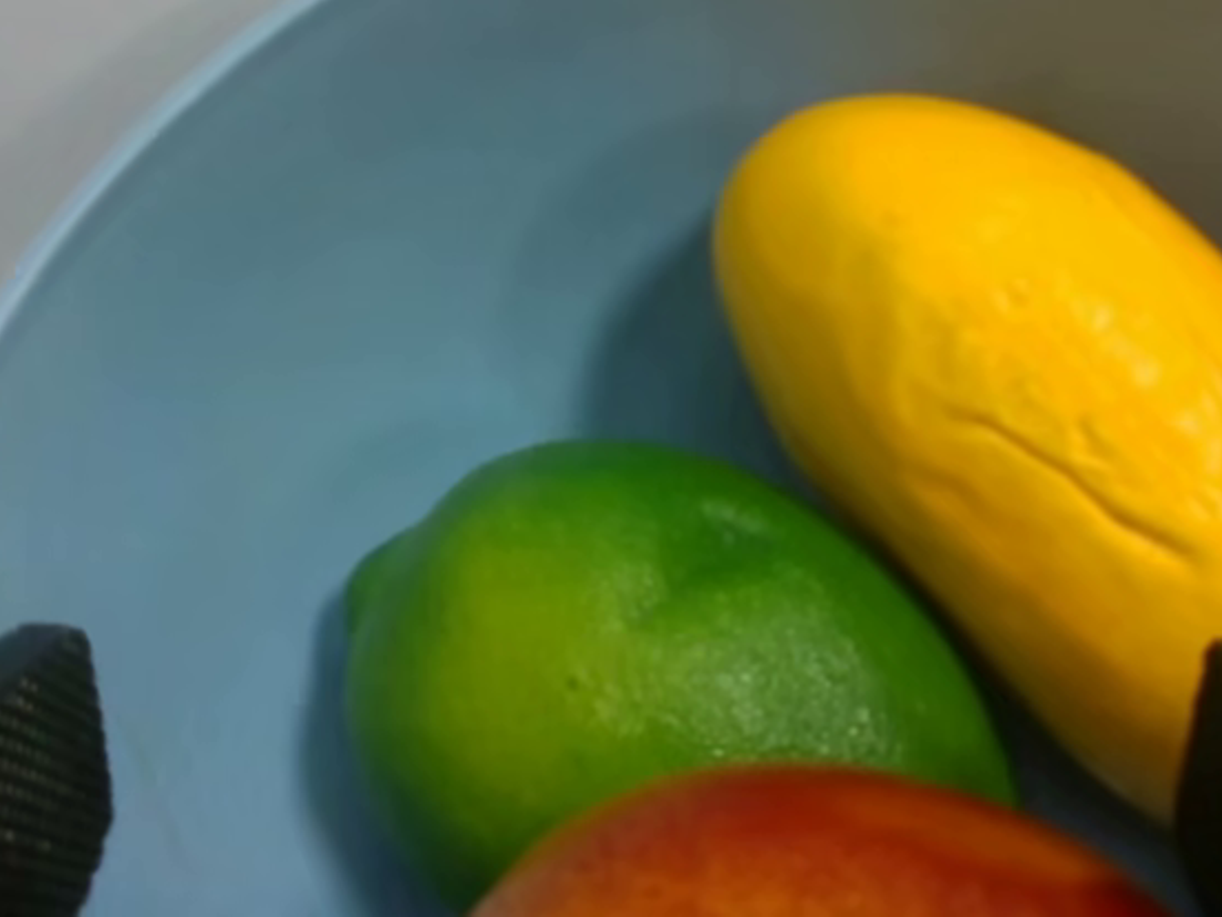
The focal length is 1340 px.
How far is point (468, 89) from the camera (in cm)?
18.3
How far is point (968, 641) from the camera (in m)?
0.168
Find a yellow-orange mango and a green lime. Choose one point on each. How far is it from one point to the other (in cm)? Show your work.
Yellow-orange mango: at (1001, 408), depth ≈ 15.4 cm
Green lime: at (651, 627), depth ≈ 15.0 cm
Gap in the image plane ≈ 4.7 cm
Depth gap = 15.4 - 15.0 = 0.4 cm
Straight-line distance = √(gap in the image plane² + depth gap²) = √(4.7² + 0.4²) = 4.7 cm
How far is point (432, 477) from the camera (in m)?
0.196
